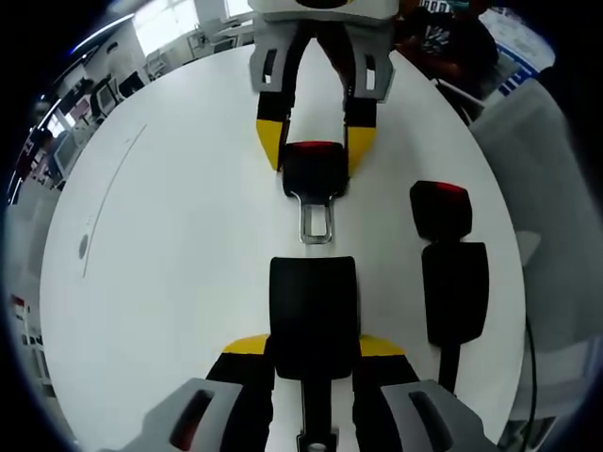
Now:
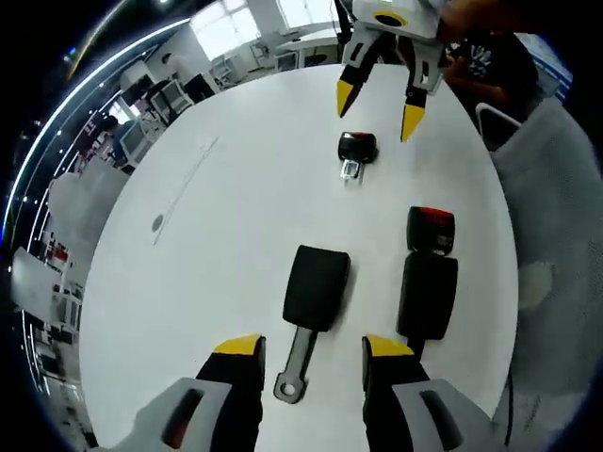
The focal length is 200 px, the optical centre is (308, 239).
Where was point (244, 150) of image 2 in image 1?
[171, 138]
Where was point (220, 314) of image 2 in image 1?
[185, 376]
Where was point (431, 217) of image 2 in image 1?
[444, 196]
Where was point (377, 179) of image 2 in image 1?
hidden
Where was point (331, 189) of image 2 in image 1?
hidden
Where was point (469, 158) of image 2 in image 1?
[445, 127]
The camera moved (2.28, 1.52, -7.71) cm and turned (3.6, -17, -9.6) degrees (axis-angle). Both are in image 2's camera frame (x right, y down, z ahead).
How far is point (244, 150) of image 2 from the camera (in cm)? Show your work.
Match in image 1: (171, 138)
Lens distortion: too large to triangulate
Depth ≈ 35.0 cm
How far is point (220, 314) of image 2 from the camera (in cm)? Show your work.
Match in image 1: (185, 376)
Lens distortion: too large to triangulate
Depth ≈ 21.1 cm
